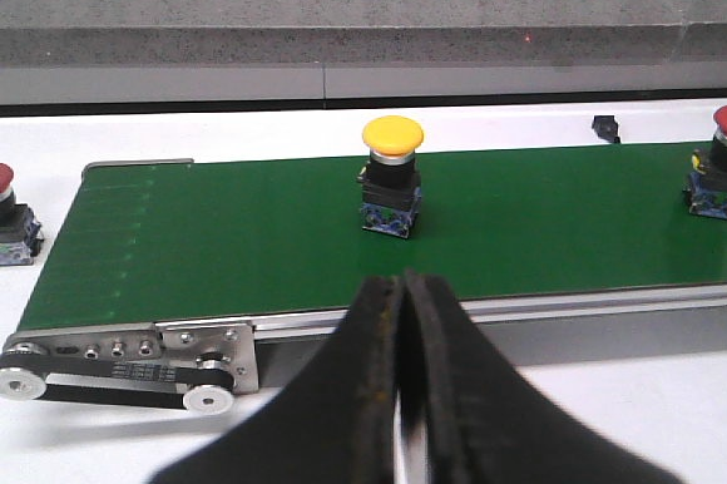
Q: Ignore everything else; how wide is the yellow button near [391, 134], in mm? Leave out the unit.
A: 37
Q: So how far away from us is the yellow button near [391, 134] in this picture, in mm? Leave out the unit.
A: 374
